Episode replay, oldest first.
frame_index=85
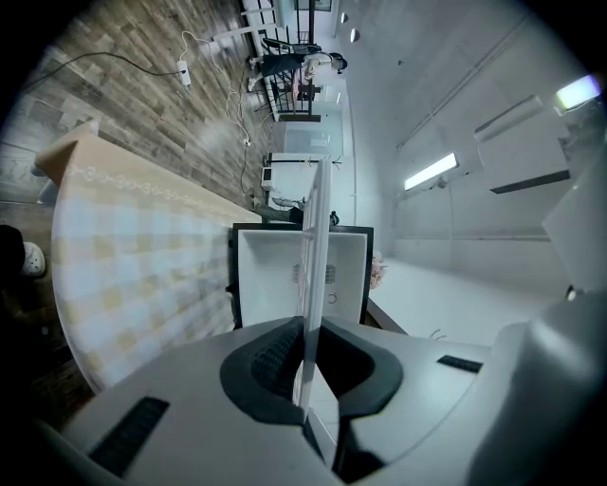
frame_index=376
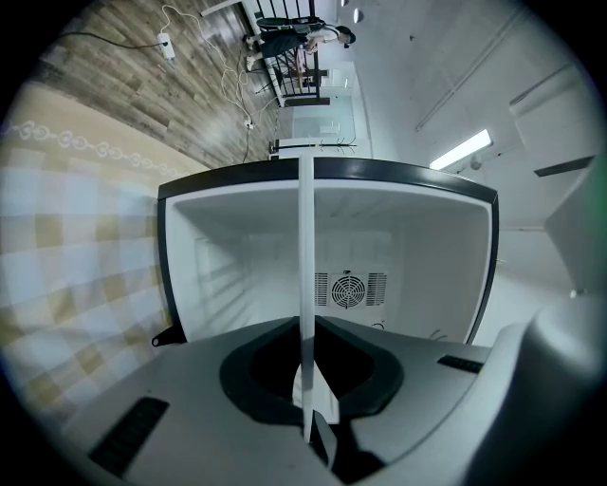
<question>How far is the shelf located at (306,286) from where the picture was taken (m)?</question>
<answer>0.09 metres.</answer>
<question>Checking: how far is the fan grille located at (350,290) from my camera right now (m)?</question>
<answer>0.23 metres.</answer>
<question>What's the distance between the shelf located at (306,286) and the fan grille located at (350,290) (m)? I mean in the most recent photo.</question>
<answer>0.17 metres.</answer>
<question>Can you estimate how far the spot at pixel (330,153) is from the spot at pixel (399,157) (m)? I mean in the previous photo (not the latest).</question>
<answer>1.81 metres.</answer>
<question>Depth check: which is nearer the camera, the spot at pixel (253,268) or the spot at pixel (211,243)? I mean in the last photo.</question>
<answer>The spot at pixel (211,243).</answer>
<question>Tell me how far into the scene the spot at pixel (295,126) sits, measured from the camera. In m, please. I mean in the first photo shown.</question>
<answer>2.97 metres.</answer>
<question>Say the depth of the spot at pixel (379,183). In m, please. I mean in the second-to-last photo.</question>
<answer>2.97 metres.</answer>
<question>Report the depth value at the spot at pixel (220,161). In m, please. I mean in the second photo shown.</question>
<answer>1.25 metres.</answer>
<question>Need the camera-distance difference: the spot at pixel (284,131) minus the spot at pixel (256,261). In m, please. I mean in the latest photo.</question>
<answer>2.63 metres.</answer>
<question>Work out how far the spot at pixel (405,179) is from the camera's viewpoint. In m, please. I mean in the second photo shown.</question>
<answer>0.11 metres.</answer>
